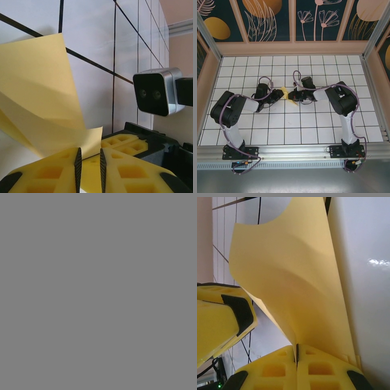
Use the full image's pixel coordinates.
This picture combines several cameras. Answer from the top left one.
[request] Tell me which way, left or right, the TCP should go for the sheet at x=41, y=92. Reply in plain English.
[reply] Easy: left.
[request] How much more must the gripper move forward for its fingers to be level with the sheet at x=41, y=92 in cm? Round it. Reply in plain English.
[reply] 3 centimetres more.
